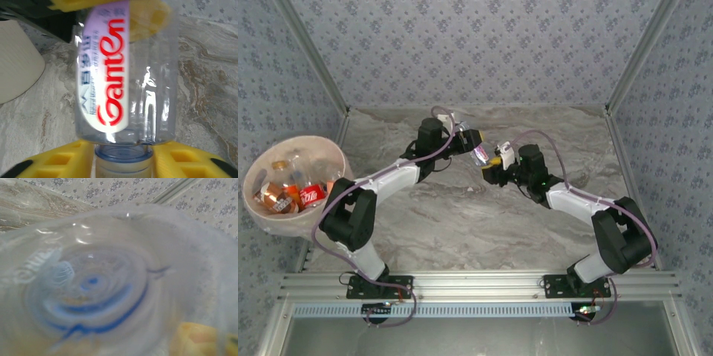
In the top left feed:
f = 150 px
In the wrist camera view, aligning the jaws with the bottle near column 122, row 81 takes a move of 0 cm right and 5 cm up.
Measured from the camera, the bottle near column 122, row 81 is 6 cm away.
